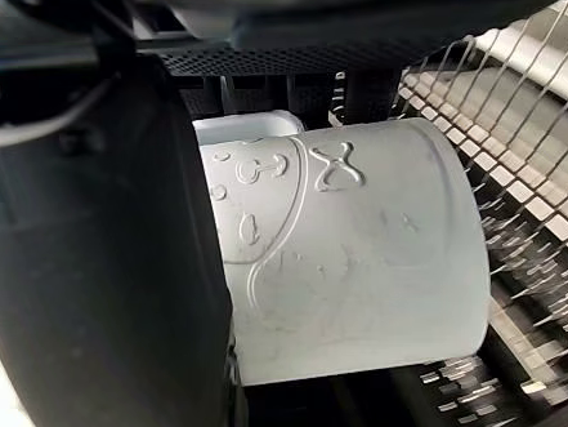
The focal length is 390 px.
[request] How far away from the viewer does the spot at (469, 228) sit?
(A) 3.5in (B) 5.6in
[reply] (A)
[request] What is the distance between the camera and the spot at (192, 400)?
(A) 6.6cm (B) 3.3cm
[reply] (A)
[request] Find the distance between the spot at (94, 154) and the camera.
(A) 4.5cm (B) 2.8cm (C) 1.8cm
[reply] (A)
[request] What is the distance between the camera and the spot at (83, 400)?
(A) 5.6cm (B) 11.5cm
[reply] (A)
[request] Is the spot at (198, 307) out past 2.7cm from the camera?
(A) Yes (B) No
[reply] (A)
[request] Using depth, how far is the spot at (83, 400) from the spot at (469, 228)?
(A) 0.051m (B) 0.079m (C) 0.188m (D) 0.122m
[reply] (B)
